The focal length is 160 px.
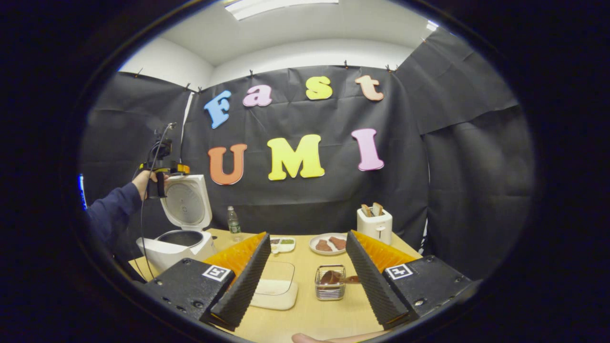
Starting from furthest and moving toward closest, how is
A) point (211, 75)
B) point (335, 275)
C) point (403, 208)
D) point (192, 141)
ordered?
point (211, 75) → point (192, 141) → point (403, 208) → point (335, 275)

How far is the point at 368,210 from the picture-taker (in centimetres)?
60.3

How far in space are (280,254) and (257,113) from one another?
102.9cm

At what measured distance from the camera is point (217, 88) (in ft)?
3.22

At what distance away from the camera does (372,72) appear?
3.046 feet

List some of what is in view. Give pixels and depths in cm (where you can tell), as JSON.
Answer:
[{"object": "rice cooker", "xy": [177, 240]}, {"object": "shallow rice container", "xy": [276, 288], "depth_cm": 32.3}, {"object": "chopstick holder", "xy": [329, 288], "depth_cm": 26.4}]

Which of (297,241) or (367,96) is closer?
(297,241)

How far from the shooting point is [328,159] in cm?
94.1

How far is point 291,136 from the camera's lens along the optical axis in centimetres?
98.4

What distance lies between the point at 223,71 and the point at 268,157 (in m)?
1.70

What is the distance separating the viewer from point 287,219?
36.17 inches

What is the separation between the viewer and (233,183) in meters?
0.97

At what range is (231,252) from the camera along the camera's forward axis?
99mm

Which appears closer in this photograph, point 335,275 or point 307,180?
point 335,275

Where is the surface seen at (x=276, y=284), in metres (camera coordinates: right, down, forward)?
(-0.095, 0.386, 0.350)

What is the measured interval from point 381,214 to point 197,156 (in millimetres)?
1281

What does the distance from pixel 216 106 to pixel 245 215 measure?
101.0 cm

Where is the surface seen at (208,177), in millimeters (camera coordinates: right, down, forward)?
(-731, 25, 958)
